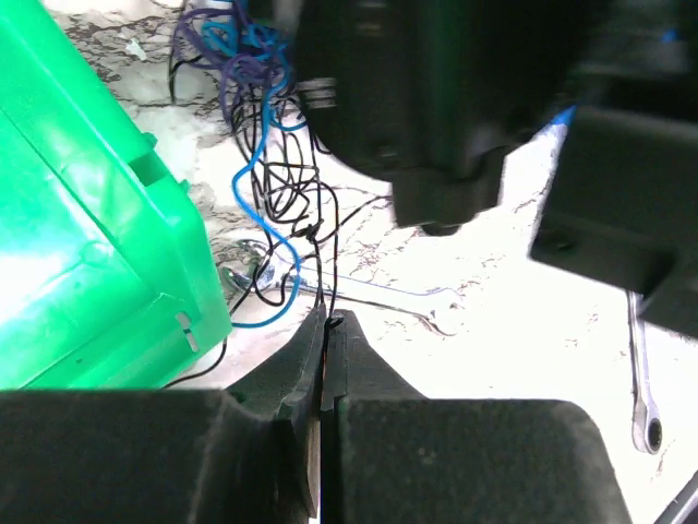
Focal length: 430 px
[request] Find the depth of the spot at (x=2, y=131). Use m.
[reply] 0.147 metres
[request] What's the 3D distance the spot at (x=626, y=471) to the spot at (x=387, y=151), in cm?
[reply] 41.7 centimetres
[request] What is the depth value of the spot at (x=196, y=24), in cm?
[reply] 19.2 centimetres
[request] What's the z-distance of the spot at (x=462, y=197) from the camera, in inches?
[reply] 3.5 inches
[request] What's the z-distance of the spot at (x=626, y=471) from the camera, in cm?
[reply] 36.8 centimetres
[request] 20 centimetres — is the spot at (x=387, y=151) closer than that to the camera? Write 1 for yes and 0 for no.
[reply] 1
